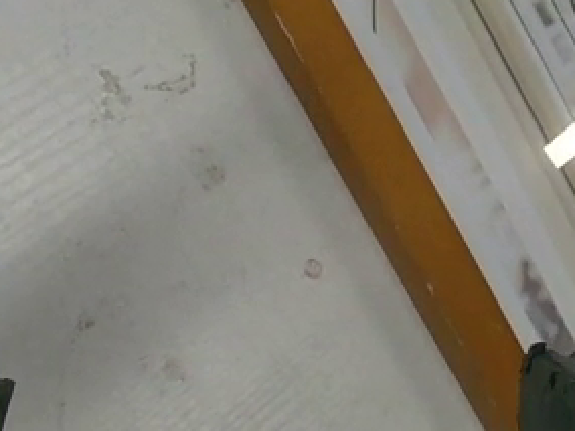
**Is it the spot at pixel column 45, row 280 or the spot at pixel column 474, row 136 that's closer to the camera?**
Of the spot at pixel column 45, row 280 and the spot at pixel column 474, row 136, the lower depth value goes to the spot at pixel column 45, row 280.

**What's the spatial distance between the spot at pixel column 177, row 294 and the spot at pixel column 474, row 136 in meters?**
The Euclidean distance from the spot at pixel column 177, row 294 to the spot at pixel column 474, row 136 measures 0.122 m.

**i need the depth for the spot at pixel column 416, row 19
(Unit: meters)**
The spot at pixel column 416, row 19 has a depth from the camera of 0.315 m.

